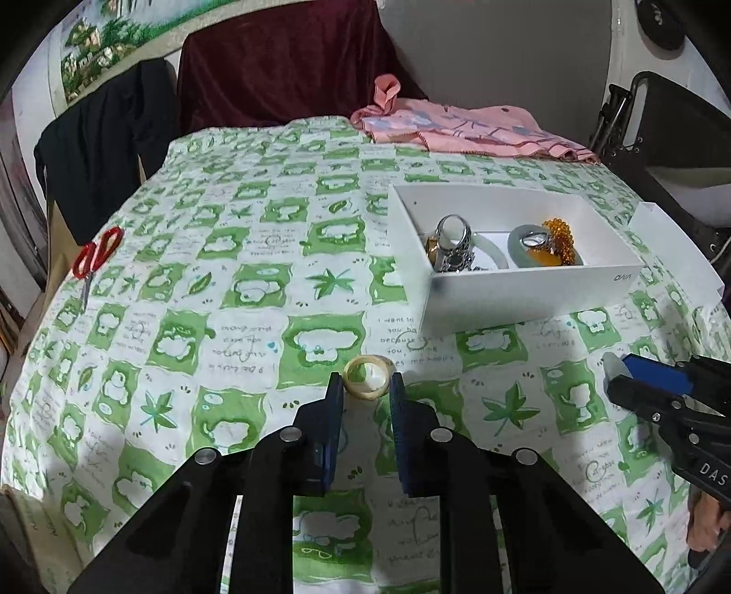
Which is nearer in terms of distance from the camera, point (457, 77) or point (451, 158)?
point (451, 158)

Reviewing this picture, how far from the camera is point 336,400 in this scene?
3.93 inches

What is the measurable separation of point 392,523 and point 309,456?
0.06 m

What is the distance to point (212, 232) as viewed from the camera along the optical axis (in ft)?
0.72

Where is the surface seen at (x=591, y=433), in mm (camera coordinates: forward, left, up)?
(106, -123, -67)

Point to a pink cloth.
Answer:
[456, 127]

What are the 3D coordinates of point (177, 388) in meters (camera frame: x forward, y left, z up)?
(0.126, 0.105, -0.043)

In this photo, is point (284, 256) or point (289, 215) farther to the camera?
point (289, 215)

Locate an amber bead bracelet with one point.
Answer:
[559, 236]

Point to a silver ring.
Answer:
[452,242]

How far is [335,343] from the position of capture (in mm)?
147

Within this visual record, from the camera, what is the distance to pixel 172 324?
154 millimetres

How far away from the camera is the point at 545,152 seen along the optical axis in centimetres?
36.1

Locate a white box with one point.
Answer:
[529,293]

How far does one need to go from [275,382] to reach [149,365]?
0.09 metres

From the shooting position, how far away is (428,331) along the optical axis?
147 mm

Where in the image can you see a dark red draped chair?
[284, 58]

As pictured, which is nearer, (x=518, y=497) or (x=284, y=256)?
(x=518, y=497)

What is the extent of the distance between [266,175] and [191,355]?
23.9 cm

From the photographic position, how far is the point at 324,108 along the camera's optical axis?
0.44 meters

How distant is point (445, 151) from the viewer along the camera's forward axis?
331 mm

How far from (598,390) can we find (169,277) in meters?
0.31

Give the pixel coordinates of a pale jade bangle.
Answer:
(499, 251)
